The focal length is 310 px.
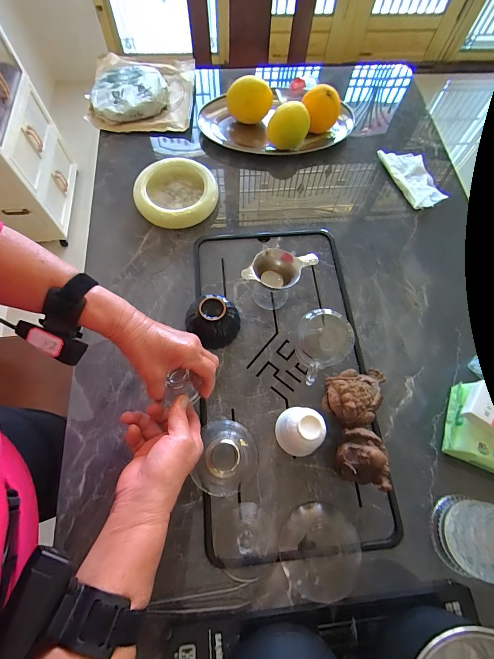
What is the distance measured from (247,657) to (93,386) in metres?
0.380

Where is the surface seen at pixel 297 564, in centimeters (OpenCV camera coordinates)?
(6.4, 29.9, 39.3)

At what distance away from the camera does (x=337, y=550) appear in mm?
397

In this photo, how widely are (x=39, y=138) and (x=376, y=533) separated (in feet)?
5.541

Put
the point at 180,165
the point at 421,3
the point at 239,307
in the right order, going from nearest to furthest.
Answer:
the point at 239,307
the point at 180,165
the point at 421,3

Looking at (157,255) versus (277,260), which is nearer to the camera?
(277,260)

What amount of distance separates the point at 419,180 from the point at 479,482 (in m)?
0.570

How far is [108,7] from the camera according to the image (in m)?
1.826

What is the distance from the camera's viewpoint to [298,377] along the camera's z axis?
1.595 ft

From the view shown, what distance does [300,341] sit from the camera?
50.2 cm

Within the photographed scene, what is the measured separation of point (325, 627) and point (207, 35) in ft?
8.919

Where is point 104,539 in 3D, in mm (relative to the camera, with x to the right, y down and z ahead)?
(-128, 189, 278)

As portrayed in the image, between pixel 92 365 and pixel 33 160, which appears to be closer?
pixel 92 365

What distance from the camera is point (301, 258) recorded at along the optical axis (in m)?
0.489

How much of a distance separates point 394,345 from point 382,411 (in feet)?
0.371

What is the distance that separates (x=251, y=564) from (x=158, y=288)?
1.400 ft

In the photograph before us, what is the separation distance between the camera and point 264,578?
1.263ft

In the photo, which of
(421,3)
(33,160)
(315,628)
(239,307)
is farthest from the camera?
(421,3)

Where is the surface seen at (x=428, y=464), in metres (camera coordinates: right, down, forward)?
(0.258, 0.193, 0.443)

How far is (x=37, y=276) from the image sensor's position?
1.038 feet

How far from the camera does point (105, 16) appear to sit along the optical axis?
1927 millimetres

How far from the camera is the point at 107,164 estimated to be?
2.078ft

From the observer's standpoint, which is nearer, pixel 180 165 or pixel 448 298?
pixel 448 298
